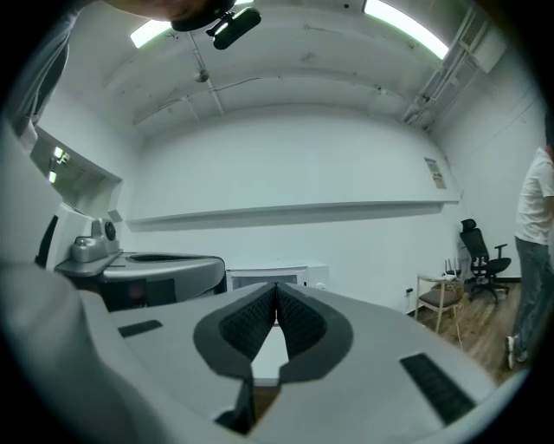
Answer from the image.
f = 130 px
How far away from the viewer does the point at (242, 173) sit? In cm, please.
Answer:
129.5 cm
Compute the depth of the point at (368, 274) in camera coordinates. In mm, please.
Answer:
1125 mm
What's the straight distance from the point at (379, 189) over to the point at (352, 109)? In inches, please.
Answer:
53.9 in
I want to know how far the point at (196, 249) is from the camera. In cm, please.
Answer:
129.3 cm
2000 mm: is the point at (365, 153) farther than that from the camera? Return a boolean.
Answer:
false
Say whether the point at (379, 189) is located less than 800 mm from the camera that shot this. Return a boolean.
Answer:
false
